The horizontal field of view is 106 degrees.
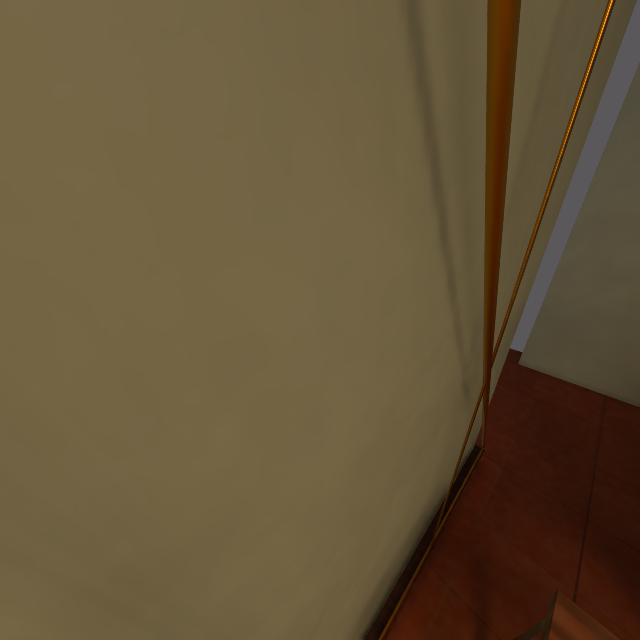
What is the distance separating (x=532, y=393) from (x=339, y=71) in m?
2.504

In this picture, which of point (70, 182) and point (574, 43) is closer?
point (70, 182)

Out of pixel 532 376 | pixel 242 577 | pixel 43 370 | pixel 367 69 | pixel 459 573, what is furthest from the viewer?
pixel 532 376

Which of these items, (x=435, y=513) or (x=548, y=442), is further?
(x=548, y=442)

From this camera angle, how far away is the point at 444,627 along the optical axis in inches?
38.03

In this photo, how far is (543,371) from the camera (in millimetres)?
2037

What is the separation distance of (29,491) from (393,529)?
806 millimetres

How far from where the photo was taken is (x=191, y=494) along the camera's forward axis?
160mm

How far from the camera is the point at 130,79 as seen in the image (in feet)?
0.279

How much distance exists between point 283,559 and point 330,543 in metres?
0.120

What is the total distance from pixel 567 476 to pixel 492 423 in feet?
1.353

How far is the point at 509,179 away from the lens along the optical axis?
1.269 feet

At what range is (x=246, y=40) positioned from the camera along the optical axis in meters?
0.104

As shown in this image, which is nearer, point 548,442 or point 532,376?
point 548,442

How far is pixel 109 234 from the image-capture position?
0.094 m

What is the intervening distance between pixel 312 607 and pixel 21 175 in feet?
2.048

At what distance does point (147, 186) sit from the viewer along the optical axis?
0.097m

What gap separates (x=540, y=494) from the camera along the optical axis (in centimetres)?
131.3

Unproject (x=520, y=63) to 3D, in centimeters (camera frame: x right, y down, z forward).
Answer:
(23.7, -30.3, 28.4)

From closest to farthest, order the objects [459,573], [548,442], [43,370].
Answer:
[43,370] < [459,573] < [548,442]

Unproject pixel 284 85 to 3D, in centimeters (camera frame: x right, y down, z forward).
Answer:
(-1.8, -11.7, 11.9)

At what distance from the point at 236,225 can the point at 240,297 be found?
0.128 ft

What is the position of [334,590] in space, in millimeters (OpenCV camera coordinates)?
(28, 515, 456)
